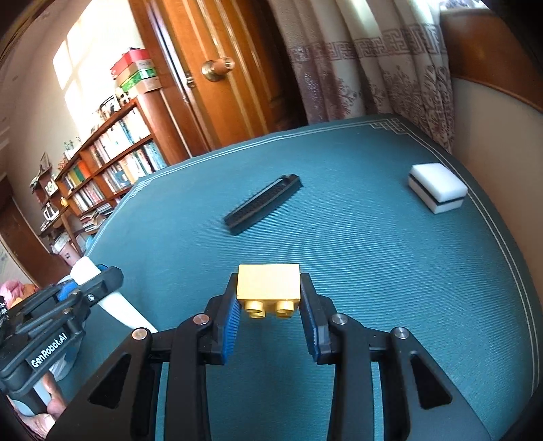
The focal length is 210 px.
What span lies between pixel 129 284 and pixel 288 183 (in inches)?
9.96

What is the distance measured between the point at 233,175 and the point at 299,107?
663 mm

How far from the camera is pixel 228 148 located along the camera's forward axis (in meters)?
0.475

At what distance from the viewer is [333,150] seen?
313mm

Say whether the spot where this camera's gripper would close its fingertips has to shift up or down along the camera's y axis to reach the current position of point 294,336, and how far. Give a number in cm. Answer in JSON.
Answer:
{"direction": "down", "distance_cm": 4.3}

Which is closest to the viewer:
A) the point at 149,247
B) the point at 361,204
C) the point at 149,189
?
the point at 361,204

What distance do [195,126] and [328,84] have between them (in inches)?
38.67

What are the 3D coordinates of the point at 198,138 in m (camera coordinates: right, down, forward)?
(-0.453, -0.570, 1.214)

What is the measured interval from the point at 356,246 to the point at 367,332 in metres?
0.114

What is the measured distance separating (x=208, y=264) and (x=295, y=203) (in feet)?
0.397

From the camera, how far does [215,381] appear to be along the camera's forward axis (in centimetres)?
12.3

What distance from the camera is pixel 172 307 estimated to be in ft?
0.616

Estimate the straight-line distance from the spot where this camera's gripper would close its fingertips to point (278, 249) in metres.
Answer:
0.073

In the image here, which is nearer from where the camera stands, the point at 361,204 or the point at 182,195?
the point at 361,204

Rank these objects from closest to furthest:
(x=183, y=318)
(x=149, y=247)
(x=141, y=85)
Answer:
1. (x=183, y=318)
2. (x=149, y=247)
3. (x=141, y=85)

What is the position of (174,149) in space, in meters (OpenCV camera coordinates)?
(-0.580, -0.478, 1.138)

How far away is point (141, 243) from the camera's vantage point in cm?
29.9

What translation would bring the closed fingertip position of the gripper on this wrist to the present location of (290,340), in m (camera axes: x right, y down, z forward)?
(0.015, 0.046, 0.005)

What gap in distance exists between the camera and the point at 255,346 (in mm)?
138

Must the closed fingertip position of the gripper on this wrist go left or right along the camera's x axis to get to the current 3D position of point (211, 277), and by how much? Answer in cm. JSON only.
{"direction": "left", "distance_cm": 5.8}

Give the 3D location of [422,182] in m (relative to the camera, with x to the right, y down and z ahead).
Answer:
(0.158, -0.045, 0.167)

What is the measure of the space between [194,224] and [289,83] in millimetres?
783

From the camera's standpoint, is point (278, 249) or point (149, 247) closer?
point (278, 249)

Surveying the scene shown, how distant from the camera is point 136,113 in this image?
0.943 metres

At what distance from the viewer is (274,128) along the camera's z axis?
0.733 meters

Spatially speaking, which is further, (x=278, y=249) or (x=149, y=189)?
(x=149, y=189)

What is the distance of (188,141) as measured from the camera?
1227mm
